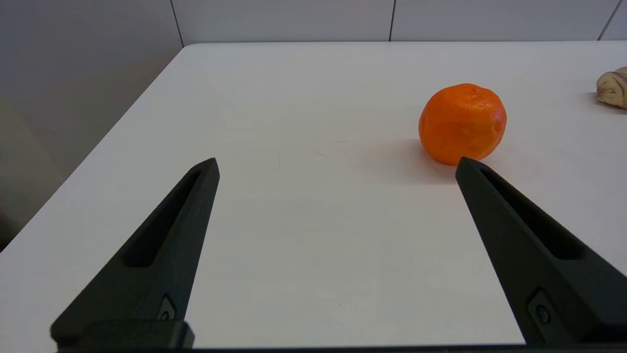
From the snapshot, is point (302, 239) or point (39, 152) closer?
point (302, 239)

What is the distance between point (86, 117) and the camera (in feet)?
2.346

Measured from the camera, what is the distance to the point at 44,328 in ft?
0.652

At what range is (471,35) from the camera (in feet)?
1.976

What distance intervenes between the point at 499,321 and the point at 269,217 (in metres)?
0.182

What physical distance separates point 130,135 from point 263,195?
20.1 centimetres

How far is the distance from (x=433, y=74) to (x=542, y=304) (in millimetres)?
476

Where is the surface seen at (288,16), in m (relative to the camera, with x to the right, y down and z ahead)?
(-0.055, -0.303, 0.583)

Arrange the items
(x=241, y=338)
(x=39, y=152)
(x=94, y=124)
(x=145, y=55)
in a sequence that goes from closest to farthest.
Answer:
(x=241, y=338)
(x=145, y=55)
(x=94, y=124)
(x=39, y=152)

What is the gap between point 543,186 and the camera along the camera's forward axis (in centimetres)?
29.6

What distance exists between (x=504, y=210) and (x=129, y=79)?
2.476 feet

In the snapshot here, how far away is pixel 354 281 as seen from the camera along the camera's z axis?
0.734ft

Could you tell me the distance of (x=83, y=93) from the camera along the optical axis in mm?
676

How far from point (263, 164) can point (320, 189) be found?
0.070 metres

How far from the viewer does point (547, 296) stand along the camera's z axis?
0.242 feet

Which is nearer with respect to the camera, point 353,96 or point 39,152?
point 353,96

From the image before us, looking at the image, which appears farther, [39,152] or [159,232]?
[39,152]

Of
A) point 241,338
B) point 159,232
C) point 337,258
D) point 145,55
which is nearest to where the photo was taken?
point 159,232

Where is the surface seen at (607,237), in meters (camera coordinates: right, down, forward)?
(0.231, 0.045, 0.250)

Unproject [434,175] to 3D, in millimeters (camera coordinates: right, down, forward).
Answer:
(113, -5, 308)

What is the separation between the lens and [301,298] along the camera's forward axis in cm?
21.4

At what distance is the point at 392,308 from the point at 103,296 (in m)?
0.181

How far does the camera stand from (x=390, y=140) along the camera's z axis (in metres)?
0.355
